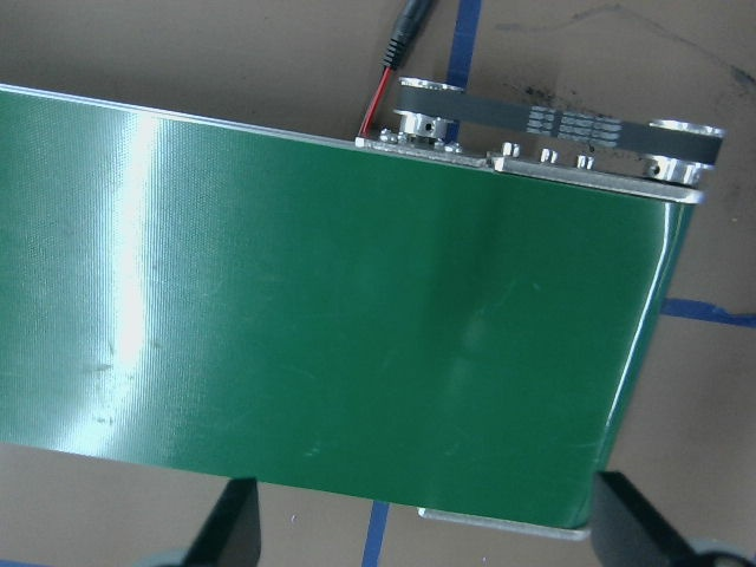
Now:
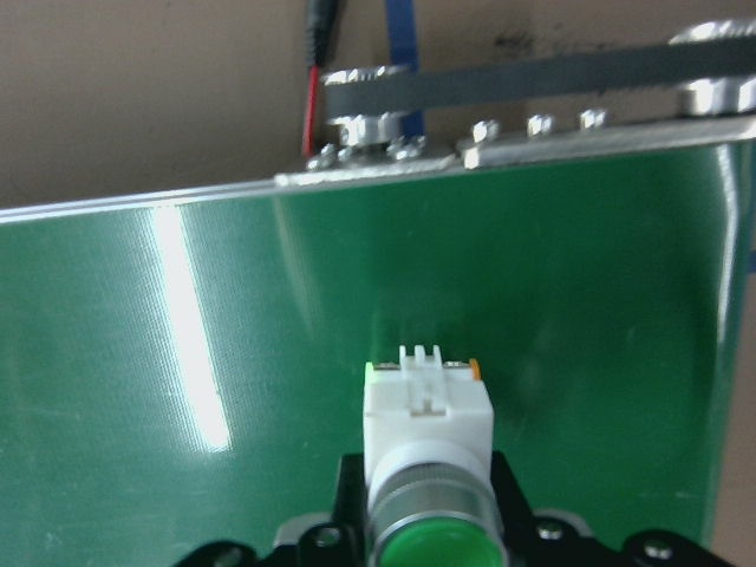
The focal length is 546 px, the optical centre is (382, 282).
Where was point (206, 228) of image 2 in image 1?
[295, 160]
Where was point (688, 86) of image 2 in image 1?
[653, 157]
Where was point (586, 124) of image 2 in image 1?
[580, 164]
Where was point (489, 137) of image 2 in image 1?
[513, 154]
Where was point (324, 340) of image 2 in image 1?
[355, 268]
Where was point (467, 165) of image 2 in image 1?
[496, 168]
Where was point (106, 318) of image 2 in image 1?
[195, 207]
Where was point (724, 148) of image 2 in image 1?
[668, 205]
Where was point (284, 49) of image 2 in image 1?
[368, 47]
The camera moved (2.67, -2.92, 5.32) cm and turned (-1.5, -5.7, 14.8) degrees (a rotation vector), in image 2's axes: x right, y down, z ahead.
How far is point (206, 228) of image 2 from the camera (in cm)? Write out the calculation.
Match in image 1: (295, 160)
Lens distortion: small
Corrected for the turn = (295, 160) rotated by (1.5, 5.7, -14.8) degrees = (319, 166)
Shift in x = 319 - 206 = 113 px
Pixels from centre = 319 - 382 = -63 px
Depth = (focal length × move right - pixels from centre × move ahead) / shift = (546 × 2.67 - (-63) × 5.32) / 113 = (1457.82 - (-335.16)) / 113 = 1792.98 / 113 = 15.9 cm
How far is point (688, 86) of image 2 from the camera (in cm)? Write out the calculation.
Match in image 1: (653, 157)
Lens distortion: small
Corrected for the turn = (653, 157) rotated by (1.5, 5.7, -14.8) degrees = (680, 58)
Shift in y = 58 - 86 = -28 px
Pixels from centre = 58 - 282 = -224 px
Depth = (focal length × move down - pixels from centre × move ahead) / shift = (546 × (-2.92) - (-224) × 5.32) / (-28) = (-1594.32 - (-1191.68)) / (-28) = -402.64 / (-28) = 14.4 cm
